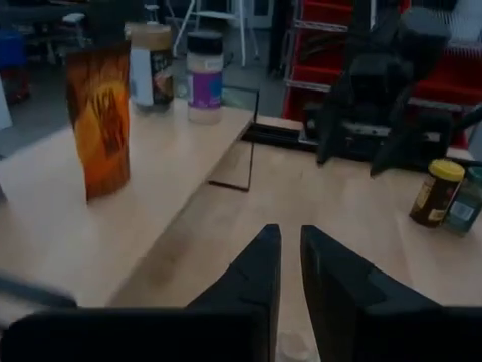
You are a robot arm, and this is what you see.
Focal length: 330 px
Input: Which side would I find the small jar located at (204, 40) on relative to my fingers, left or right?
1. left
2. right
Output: 1.
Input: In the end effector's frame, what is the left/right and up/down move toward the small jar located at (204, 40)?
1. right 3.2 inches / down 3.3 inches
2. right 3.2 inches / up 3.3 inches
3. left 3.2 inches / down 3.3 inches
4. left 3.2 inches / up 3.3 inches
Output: 4.
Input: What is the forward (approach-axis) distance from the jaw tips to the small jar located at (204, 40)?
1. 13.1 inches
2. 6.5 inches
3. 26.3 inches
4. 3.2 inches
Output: 1.
